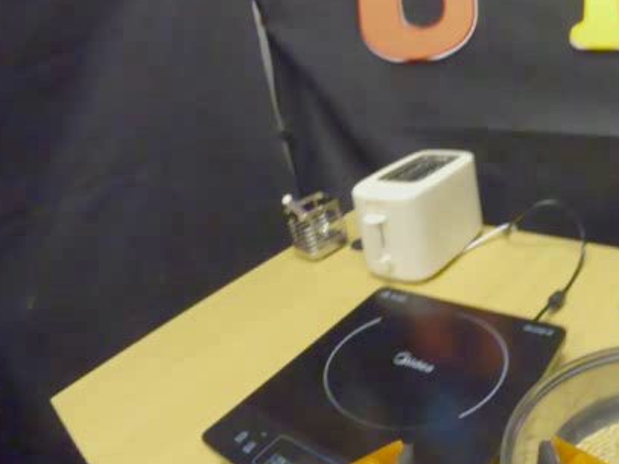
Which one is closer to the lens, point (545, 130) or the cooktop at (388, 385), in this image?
the cooktop at (388, 385)

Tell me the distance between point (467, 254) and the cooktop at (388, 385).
39.8 cm

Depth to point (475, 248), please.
79.0 cm

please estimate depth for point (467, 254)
77.8 cm

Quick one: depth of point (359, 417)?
41.9 cm

